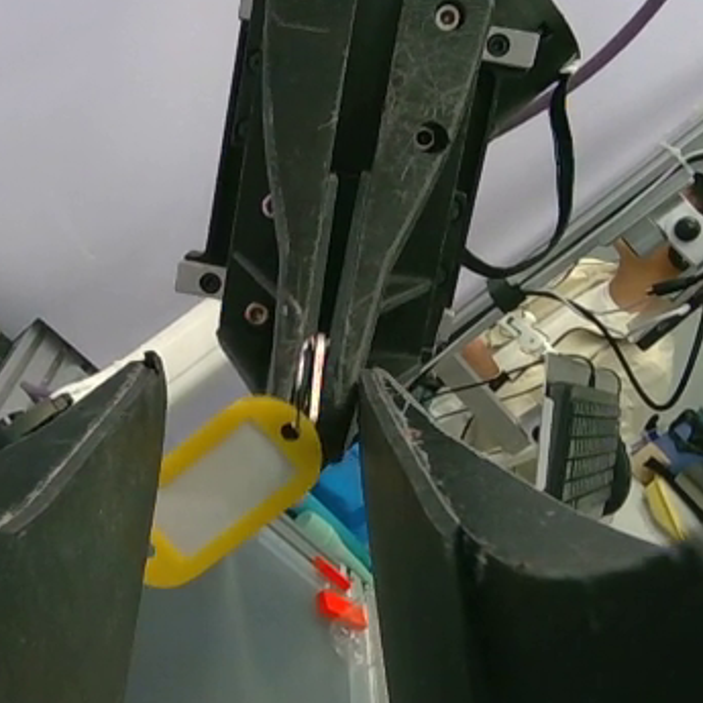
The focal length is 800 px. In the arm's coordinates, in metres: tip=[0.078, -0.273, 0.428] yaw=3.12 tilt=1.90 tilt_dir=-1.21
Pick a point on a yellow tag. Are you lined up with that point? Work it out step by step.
Yellow tag: pixel (253, 461)
Where the gripper would land, going straight down: (256, 380)
Offset right in the picture ~ 0.008 m
Offset up in the picture ~ -0.011 m
Picture right, in the arm's axes = (cos(yaw), sin(yaw)) = (cos(3.12), sin(3.12)) = (-1.000, 0.022)
Picture up, in the arm's axes = (-sin(yaw), cos(yaw)) = (-0.022, -1.000)
Move = offset right * picture right + offset up * picture up = 0.008 * (-1.000, 0.022) + (-0.011) * (-0.022, -1.000) = (-0.008, 0.011) m
Target = tip + move = (0.078, -0.273) + (-0.008, 0.011) = (0.070, -0.262) m
Distance to move = sqrt((-0.008)**2 + 0.011**2) = 0.014 m
Lined up (within 0.02 m)? 0.014 < 0.02, so yes
